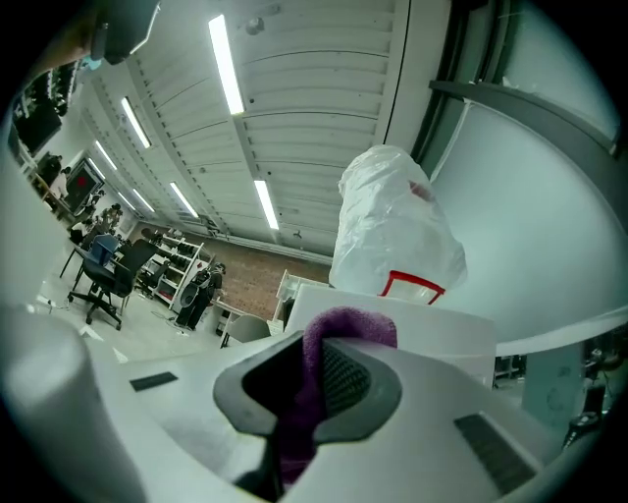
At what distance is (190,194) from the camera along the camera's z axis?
2851 millimetres

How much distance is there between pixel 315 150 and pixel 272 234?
87.99 inches

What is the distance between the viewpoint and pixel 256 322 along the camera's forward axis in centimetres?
117.3

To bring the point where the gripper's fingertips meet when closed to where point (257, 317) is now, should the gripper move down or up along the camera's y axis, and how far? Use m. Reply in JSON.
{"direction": "down", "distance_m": 0.477}

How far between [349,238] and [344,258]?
41 millimetres

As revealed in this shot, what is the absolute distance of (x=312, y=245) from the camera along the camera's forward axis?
389.7 cm

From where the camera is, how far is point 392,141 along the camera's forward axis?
1277 mm

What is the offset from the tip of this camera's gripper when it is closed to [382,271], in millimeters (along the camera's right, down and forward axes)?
(112, -29, 113)

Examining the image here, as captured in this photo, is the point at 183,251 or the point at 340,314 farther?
the point at 183,251

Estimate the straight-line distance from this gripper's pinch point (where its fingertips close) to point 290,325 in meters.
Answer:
0.03

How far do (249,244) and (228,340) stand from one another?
3.04 meters

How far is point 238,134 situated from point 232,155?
57.1 cm

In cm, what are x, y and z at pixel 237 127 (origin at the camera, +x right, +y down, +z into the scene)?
(-104.1, -174.2, 149.3)

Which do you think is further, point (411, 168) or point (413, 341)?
point (411, 168)

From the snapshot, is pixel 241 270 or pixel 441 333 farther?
pixel 241 270

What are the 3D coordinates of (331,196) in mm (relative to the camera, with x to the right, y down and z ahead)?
(275, -1021, 2441)

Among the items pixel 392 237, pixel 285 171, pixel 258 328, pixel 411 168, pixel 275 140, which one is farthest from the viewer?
pixel 285 171

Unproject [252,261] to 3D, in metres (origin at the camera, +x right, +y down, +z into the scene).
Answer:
(-1.680, 0.147, 3.814)

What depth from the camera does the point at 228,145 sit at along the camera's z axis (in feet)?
6.11

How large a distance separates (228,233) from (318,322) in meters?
4.86

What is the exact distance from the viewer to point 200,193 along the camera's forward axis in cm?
295.5

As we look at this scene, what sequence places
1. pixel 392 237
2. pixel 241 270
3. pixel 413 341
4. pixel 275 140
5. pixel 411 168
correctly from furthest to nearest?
pixel 241 270 → pixel 275 140 → pixel 411 168 → pixel 392 237 → pixel 413 341

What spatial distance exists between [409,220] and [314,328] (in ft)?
0.77

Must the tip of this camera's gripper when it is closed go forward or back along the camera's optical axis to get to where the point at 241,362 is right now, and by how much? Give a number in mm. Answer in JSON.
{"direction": "back", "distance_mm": 50}

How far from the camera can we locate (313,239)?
3.65 metres

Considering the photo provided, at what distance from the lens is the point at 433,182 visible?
93.3 centimetres

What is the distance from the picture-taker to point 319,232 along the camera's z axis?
337.0 centimetres
